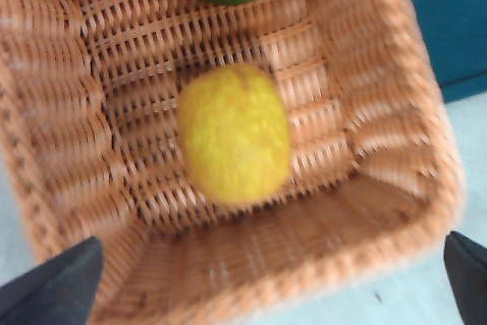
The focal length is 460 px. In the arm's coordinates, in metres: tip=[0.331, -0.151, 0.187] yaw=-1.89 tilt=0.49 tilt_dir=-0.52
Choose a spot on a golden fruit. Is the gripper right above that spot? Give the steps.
Golden fruit: pixel (235, 134)
Spot straight below the gripper: (252, 217)
Offset right in the picture ≈ -0.011 m
Offset up in the picture ≈ 0.042 m
Picture right, in the arm's axes = (cos(yaw), sin(yaw)) = (cos(-1.89), sin(-1.89)) = (-0.314, -0.949)
Picture up, in the arm's axes = (-sin(yaw), cos(yaw)) = (0.949, -0.314)
Move = offset right · picture right + offset up · picture up = -0.011 · (-0.314, -0.949) + 0.042 · (0.949, -0.314) = (0.043, -0.003) m
Goal = tip + move = (0.331, -0.151) + (0.043, -0.003) = (0.374, -0.154) m
Distance to move = √(0.043² + (-0.003)²) = 0.043 m
Lined up (within 0.02 m)? 0.043 ≥ 0.02, so no
